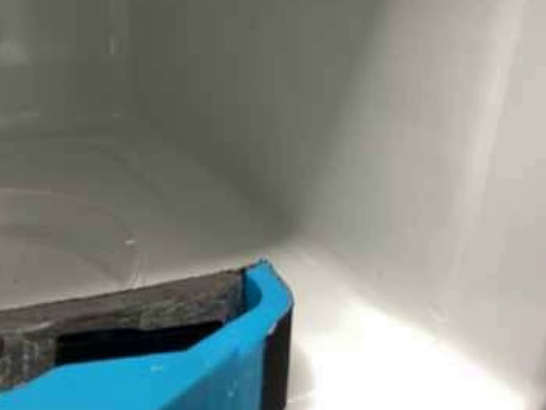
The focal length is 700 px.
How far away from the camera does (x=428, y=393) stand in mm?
188

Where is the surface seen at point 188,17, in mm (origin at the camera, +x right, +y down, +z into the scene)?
(-37, -82, 304)

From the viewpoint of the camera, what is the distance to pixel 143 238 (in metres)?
0.260

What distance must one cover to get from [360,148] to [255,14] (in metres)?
0.075

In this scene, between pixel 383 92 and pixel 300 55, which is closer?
pixel 383 92

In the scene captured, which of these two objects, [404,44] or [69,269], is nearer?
[404,44]

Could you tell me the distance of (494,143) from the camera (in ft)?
0.571

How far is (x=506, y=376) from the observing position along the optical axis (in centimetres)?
18.5

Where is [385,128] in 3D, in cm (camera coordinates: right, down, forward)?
(3.2, -2.2, 20.7)

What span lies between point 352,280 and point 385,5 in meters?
0.087

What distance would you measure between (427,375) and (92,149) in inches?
8.11

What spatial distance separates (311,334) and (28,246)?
0.107 m

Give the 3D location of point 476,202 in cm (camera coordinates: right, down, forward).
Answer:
(5.0, -0.1, 18.2)

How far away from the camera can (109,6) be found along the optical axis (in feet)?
1.153

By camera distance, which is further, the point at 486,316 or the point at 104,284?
the point at 104,284

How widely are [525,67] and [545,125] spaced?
0.045 feet

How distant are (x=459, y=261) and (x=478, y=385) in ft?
0.104

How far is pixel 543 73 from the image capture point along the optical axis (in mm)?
159

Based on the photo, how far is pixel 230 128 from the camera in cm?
29.0

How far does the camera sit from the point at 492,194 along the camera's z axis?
17.8 cm

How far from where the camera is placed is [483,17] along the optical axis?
171 millimetres

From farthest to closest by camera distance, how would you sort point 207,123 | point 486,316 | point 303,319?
point 207,123 → point 303,319 → point 486,316

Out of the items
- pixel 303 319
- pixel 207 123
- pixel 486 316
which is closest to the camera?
pixel 486 316
